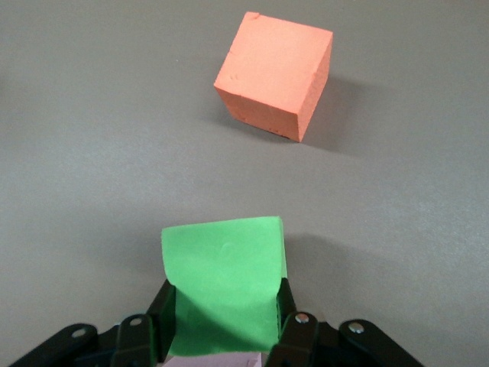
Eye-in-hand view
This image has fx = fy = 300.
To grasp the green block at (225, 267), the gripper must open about 4.8 cm.
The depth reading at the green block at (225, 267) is 13.7 cm.
